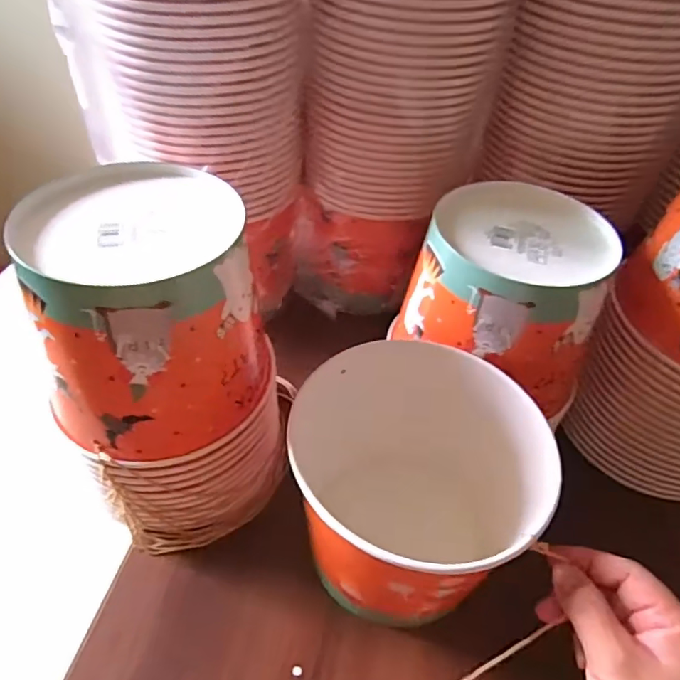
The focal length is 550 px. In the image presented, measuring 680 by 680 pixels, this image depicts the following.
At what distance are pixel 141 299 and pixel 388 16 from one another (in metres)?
0.277

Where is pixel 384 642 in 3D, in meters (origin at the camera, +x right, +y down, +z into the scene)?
(0.031, 0.208, 0.378)

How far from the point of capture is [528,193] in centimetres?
43.4

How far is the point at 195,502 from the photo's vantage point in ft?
1.327

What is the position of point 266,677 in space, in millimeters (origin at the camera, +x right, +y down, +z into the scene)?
(-48, 219, 357)

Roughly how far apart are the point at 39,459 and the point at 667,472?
656 mm

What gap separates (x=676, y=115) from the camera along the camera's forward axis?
1.457 ft

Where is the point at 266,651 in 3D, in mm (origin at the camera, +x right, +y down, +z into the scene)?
(-50, 210, 370)

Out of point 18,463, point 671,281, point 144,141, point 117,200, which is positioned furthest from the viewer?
point 18,463

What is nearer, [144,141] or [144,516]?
[144,516]

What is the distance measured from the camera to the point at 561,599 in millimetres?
304

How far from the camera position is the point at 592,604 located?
289 mm

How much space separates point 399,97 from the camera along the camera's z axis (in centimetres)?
42.7

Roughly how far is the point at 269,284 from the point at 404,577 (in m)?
0.338

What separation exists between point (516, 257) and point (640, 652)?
24.0 cm

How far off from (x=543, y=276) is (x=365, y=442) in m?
0.167

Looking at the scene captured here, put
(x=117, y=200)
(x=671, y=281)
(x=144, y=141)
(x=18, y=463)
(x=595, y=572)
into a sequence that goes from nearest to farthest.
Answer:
(x=595, y=572)
(x=117, y=200)
(x=671, y=281)
(x=144, y=141)
(x=18, y=463)

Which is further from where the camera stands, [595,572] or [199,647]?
[199,647]

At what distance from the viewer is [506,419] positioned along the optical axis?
370mm

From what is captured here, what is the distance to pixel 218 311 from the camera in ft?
1.056

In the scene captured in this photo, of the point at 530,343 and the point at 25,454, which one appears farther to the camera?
the point at 25,454

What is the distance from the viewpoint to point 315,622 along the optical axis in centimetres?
38.3

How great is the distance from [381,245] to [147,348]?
0.306 metres
